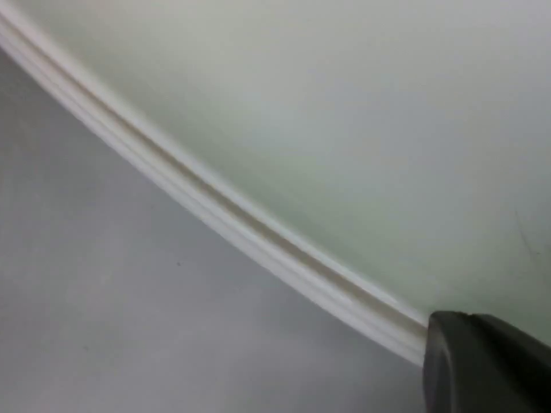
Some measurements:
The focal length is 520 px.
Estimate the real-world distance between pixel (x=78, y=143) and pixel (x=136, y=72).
27 mm

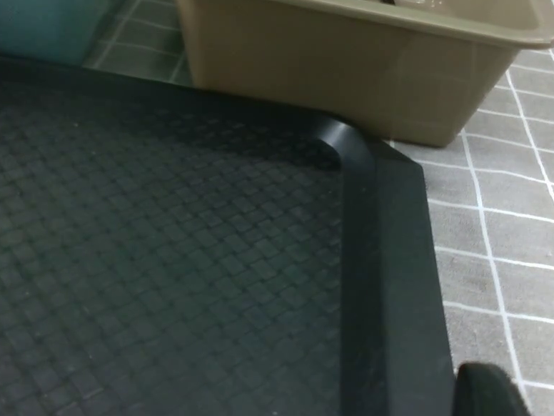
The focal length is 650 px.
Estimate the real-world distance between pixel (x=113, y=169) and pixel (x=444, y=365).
193 mm

